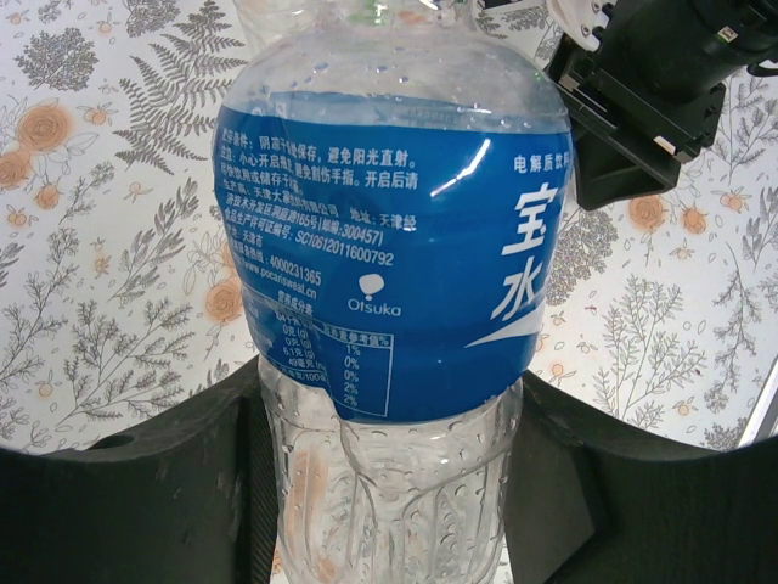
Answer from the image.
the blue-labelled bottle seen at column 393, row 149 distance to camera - 5.8 centimeters
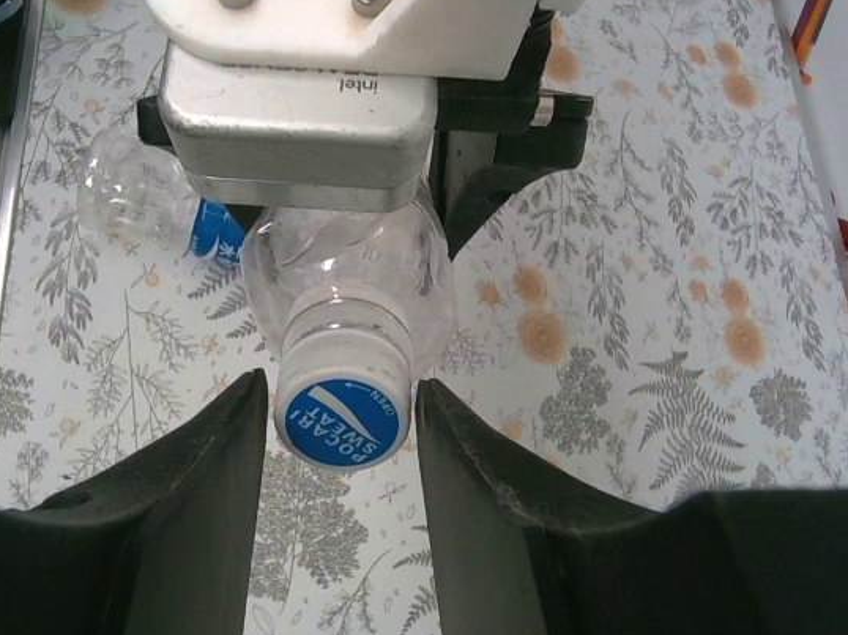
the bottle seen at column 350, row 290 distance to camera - 14.8 centimeters
